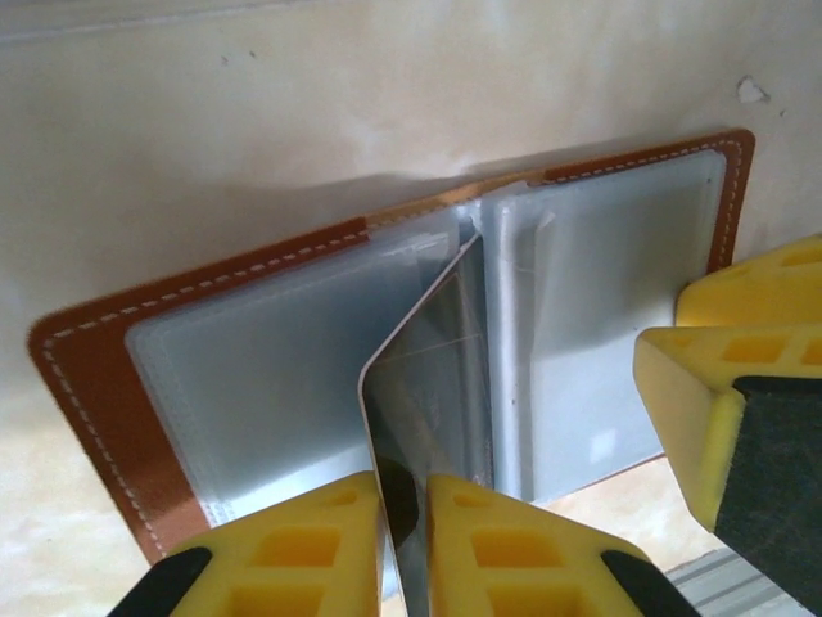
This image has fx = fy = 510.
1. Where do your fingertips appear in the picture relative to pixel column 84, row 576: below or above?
The fingertips appear above pixel column 84, row 576 in the picture.
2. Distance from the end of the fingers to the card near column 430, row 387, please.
Around 2.1 centimetres to the card near column 430, row 387.
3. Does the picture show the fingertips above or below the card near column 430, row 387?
The fingertips appear below the card near column 430, row 387 in the picture.
